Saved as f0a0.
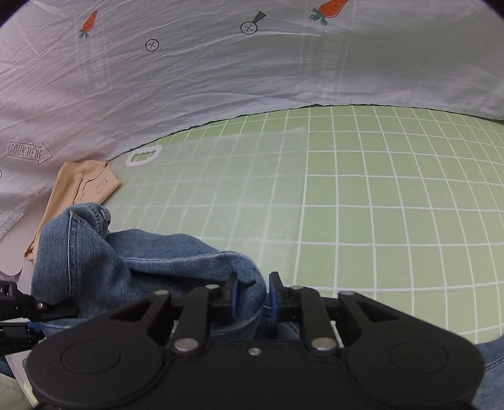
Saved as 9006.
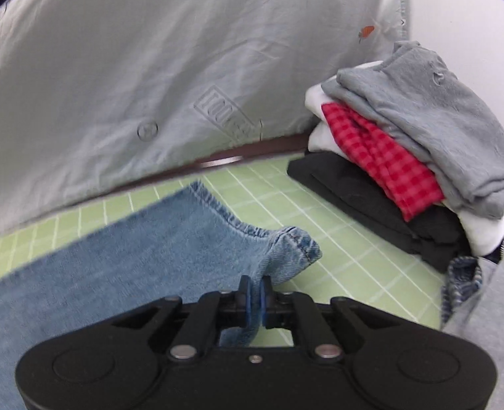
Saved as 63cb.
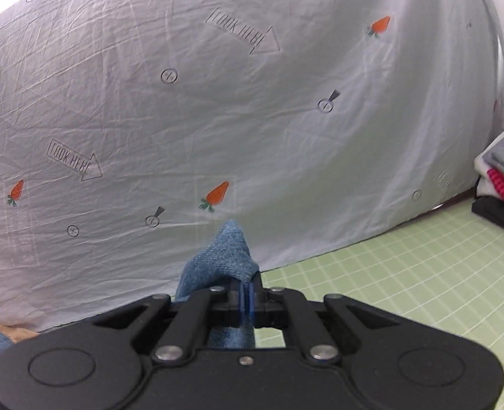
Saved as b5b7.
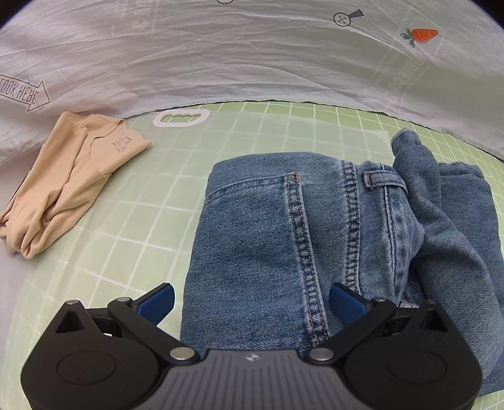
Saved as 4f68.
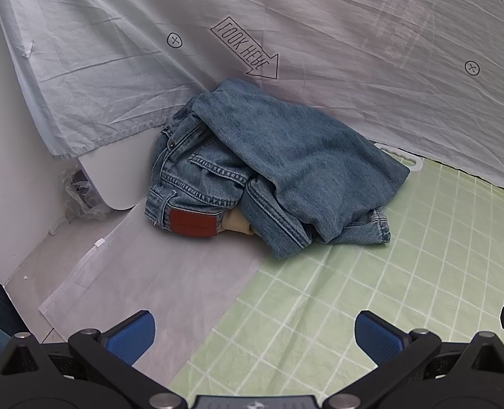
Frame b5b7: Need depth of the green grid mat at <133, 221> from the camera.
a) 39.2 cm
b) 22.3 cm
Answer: b)
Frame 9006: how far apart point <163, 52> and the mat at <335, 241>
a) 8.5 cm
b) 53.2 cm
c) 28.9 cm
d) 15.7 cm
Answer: c)
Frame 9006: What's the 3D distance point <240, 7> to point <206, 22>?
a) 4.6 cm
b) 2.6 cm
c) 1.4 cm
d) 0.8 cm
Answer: a)
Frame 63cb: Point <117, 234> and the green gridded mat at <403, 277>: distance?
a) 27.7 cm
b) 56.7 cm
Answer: b)
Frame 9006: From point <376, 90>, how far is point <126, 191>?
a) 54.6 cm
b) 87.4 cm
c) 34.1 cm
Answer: c)
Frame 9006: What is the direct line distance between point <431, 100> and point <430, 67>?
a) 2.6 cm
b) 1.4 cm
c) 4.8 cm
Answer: c)
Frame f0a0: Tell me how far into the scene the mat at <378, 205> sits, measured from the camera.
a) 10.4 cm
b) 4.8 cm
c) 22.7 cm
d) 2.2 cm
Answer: c)
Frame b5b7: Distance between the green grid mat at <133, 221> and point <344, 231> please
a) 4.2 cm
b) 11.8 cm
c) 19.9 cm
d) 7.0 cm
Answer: c)
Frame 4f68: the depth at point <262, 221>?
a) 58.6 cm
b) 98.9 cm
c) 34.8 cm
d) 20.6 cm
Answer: c)
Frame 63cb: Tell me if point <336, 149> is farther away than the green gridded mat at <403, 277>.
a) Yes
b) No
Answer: a)
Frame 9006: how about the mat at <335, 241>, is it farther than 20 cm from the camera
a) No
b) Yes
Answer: b)
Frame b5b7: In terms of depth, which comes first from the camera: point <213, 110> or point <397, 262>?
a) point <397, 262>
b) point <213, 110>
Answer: a)
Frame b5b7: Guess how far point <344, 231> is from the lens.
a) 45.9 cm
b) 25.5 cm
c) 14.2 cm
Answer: c)
